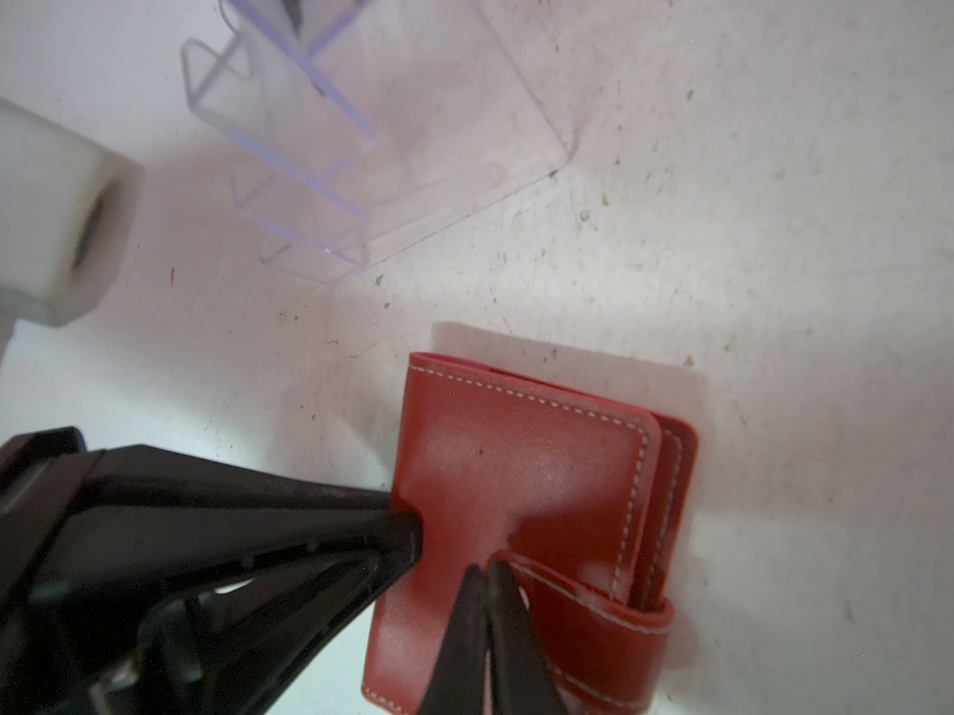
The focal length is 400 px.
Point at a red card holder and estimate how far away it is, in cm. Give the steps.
Position in the image: (543, 475)
Edges: (423, 535), (666, 570)
Apparent span = √((666 - 423)² + (570 - 535)²) = 246 px
Physical span ≈ 6.4 cm
Depth = focal length × physical span / apparent span = 400 × 6.4 / 246 = 10.4 cm
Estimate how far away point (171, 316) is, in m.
0.213
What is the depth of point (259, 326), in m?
0.177
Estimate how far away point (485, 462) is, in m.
0.106
